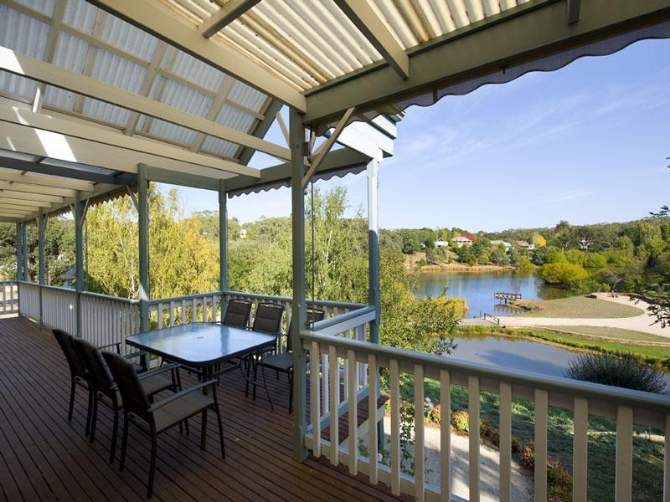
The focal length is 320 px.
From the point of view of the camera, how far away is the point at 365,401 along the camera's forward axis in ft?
11.1

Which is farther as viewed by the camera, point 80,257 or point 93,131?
point 80,257

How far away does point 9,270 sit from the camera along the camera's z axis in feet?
56.5

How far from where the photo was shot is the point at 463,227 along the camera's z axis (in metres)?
13.5

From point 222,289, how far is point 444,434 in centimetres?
448

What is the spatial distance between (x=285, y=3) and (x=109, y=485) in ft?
10.6

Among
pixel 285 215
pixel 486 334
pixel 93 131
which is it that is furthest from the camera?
pixel 285 215

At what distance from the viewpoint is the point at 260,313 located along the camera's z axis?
13.8ft

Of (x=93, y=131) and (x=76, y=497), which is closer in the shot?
(x=76, y=497)

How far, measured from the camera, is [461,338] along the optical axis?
1186cm

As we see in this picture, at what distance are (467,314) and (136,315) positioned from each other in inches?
424

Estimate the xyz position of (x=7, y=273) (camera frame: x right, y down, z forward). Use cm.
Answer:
(-1765, 119, 1709)

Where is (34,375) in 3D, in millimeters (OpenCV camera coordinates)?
(-4001, 1657, 4230)

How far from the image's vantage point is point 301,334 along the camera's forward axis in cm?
252

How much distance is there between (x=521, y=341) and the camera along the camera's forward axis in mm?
9109

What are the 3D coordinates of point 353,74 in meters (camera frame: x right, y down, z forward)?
(0.13, -1.22, 2.20)

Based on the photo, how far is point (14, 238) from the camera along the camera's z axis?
18.4 metres

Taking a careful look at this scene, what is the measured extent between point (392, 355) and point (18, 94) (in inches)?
200

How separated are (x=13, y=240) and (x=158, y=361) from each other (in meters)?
21.4

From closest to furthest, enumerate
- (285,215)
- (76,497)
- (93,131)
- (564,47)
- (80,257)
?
(564,47) → (76,497) → (93,131) → (80,257) → (285,215)

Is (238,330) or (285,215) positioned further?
(285,215)

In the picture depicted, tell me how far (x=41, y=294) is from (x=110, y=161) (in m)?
5.31

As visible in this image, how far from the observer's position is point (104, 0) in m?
1.38
